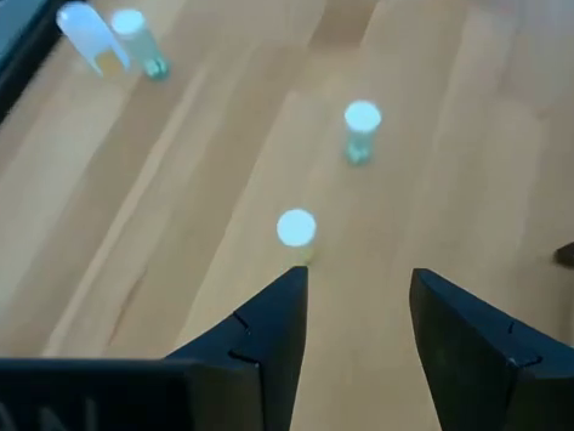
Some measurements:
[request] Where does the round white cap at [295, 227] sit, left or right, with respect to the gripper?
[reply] left
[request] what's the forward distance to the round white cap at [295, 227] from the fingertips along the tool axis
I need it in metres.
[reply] around 0.150 meters
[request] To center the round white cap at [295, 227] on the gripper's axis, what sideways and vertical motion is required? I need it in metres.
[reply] 0.031 meters to the left / 0.041 meters down
